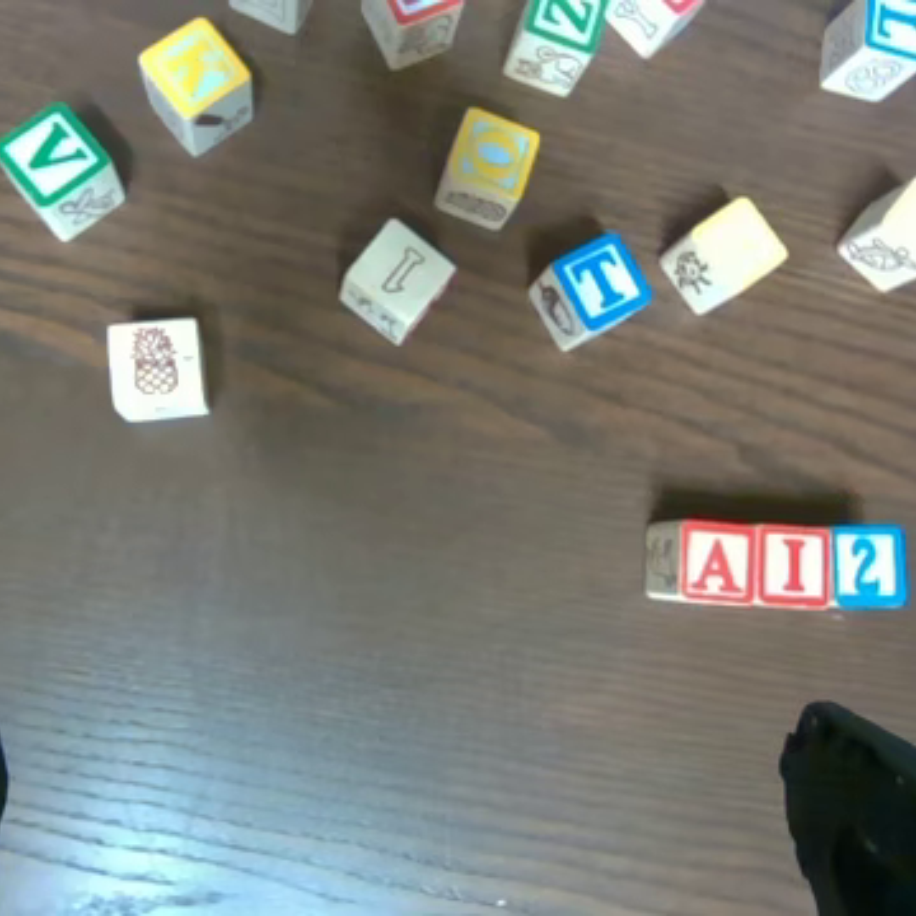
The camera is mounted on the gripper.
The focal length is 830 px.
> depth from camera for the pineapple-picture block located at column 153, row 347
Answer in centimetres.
28.4 cm
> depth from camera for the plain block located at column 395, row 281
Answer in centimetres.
29.8 cm
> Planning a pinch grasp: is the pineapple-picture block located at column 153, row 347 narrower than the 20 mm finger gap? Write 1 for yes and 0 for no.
0
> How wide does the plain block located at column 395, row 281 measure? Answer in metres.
0.029 m
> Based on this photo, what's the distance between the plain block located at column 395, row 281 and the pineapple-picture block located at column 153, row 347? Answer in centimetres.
8.8 cm
